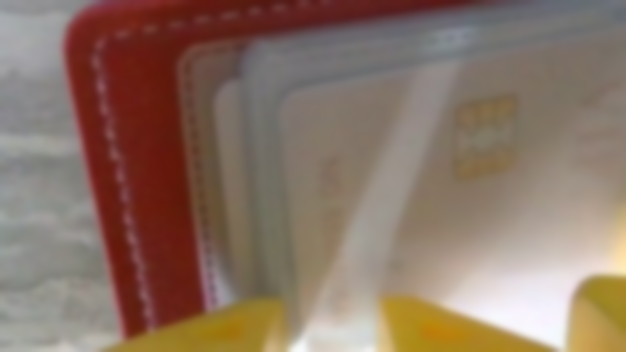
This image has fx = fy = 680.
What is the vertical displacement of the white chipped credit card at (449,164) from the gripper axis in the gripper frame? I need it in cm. 2.4 up
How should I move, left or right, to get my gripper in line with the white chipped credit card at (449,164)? right
